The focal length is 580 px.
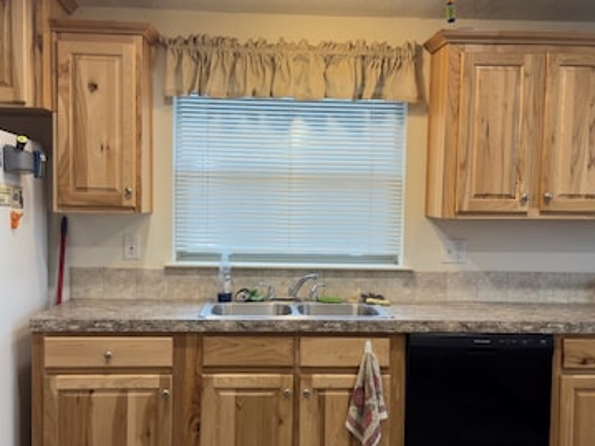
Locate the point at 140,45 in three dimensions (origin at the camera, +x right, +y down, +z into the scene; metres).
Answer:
(-0.71, -0.80, 2.68)

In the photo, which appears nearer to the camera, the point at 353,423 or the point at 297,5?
the point at 353,423

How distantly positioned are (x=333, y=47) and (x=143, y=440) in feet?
6.63

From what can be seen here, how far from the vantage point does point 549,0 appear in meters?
2.84

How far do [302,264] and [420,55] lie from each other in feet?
4.00

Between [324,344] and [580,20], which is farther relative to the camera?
[580,20]

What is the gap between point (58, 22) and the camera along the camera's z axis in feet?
8.53

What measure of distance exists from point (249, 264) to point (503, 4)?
180 cm

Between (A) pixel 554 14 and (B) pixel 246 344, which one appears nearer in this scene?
(B) pixel 246 344

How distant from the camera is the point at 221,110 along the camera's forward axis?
3030 mm

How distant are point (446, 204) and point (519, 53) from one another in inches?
30.0

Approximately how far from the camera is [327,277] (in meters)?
3.04

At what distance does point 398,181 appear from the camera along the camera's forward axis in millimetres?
3083

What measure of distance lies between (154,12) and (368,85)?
113cm

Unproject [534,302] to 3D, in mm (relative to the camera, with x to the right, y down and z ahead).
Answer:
(1246, 420, 3047)

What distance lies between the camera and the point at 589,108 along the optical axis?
2.72 meters

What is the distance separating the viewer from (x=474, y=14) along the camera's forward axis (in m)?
2.99

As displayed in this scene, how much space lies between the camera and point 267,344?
2.42 m

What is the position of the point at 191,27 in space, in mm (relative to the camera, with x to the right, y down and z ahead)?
(-532, -979, 2968)

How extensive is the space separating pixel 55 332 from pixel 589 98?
2577mm

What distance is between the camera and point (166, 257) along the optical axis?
3.01 metres
